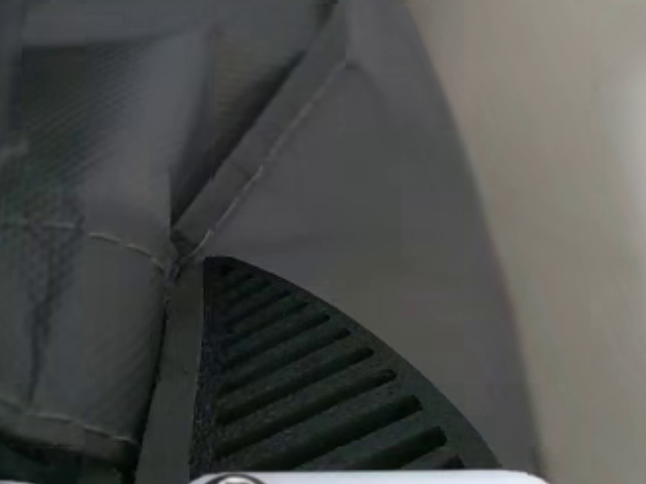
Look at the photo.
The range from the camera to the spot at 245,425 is 3.3 inches.
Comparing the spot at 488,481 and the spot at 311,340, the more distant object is the spot at 311,340.
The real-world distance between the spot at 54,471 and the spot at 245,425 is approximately 0.8 inches.
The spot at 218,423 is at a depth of 3.3 inches.
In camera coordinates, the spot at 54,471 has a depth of 3.0 inches.
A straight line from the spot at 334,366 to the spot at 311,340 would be 0.2 inches long.
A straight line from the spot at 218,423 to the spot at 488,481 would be 1.1 inches long.
